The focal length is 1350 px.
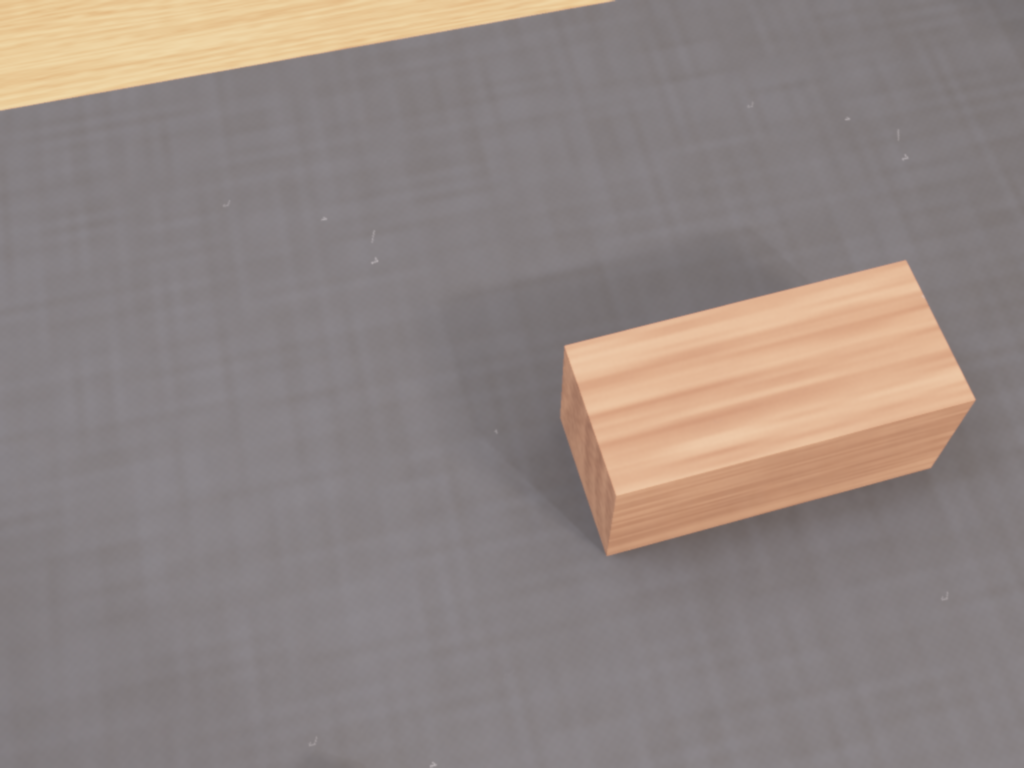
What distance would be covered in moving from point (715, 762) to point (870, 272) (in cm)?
12.1

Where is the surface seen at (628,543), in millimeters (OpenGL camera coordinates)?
(28, -39, -328)

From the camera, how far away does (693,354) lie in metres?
0.314

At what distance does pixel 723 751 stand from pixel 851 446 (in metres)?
0.076

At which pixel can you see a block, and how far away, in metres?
(759, 405), 0.308 metres

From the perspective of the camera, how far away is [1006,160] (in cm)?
38.7

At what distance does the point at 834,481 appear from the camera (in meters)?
0.331

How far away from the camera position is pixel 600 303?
1.198 ft

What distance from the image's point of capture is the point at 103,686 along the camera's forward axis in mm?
317

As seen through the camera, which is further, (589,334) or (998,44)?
(998,44)

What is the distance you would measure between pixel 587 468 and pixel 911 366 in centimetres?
7.9

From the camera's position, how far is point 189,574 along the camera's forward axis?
33.0 centimetres

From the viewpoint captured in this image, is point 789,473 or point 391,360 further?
point 391,360

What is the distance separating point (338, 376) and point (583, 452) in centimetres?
7.1

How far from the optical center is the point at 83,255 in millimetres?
373

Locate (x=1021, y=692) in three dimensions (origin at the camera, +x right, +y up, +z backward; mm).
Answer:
(119, -72, -315)

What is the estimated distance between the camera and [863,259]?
371 millimetres

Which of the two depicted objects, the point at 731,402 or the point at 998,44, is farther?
the point at 998,44
